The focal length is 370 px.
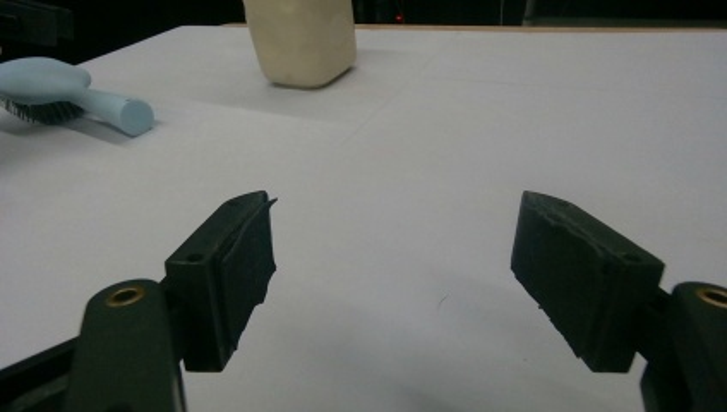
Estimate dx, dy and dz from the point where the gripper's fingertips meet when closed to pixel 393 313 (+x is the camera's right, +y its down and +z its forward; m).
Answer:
(0.004, 0.038, 0.042)

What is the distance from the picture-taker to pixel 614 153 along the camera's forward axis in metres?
0.22

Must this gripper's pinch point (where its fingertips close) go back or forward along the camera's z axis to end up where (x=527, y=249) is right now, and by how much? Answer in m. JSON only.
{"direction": "back", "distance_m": 0.020}

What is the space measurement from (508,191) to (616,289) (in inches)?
5.66

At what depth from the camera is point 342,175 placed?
0.24 metres

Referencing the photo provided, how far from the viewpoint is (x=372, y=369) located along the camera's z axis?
0.14m

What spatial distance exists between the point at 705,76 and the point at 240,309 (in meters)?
0.38

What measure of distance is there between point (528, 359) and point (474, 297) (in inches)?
1.22

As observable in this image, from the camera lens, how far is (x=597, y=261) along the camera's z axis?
0.232 ft

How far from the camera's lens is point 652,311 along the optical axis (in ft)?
0.22

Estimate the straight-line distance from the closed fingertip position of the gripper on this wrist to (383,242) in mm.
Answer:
75

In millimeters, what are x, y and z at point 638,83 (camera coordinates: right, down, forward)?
(217, -96, 291)

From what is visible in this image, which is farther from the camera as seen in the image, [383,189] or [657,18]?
[657,18]

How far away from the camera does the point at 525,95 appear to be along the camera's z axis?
11.62 inches

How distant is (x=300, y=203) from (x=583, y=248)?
16.6cm

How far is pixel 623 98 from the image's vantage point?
0.27m

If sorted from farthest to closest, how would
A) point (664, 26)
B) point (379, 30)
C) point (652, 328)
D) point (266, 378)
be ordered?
point (664, 26) → point (379, 30) → point (266, 378) → point (652, 328)

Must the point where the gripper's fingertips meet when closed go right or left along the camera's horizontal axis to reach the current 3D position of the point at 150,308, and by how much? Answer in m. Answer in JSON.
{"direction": "left", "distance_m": 0.045}

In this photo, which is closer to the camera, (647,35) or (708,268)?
(708,268)

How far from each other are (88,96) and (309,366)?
338 millimetres

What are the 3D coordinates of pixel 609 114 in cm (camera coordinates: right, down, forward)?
(17.2, -6.4, 25.9)

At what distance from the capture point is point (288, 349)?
0.15 metres

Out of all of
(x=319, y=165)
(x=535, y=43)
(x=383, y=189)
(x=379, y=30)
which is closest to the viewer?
(x=383, y=189)

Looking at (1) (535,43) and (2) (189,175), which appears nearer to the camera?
(2) (189,175)

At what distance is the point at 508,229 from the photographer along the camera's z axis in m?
0.18

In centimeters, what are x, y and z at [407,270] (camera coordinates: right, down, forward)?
(2.0, 3.0, 17.1)

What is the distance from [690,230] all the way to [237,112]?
12.79 inches
